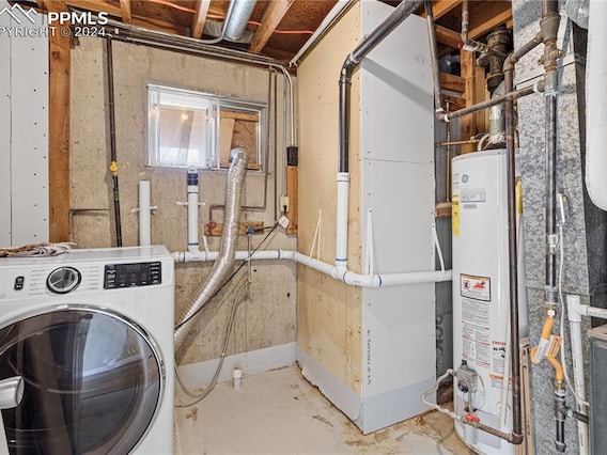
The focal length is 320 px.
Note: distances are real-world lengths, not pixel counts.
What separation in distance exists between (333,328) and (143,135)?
1821mm

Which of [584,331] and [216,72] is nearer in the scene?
[584,331]

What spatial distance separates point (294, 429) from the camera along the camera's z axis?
1.83 meters

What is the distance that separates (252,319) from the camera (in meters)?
2.51

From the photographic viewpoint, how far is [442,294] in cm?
204

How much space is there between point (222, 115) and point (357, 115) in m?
1.14

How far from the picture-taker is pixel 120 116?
2.15 meters

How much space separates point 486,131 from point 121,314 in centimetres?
231

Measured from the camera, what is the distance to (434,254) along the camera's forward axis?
6.36ft

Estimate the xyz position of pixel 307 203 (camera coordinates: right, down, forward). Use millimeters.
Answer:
(32, -182, 2401)

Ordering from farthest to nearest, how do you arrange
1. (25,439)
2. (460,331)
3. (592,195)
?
(460,331) > (25,439) > (592,195)

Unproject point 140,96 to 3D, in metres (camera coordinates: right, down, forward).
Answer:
(-1.10, -0.89, 2.19)

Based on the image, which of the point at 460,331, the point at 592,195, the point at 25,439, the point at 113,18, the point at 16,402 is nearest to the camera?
the point at 16,402

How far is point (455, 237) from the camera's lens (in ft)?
5.62

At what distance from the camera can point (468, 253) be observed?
1.62m

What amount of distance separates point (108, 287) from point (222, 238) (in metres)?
1.01

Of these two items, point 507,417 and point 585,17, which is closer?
point 585,17

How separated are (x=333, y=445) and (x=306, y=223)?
1.41 m

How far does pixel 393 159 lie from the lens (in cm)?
182

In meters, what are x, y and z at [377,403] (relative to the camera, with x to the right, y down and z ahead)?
(0.42, 1.00, 1.78)

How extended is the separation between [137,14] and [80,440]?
244 cm

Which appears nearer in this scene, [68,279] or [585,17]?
[585,17]

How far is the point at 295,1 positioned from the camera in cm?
192
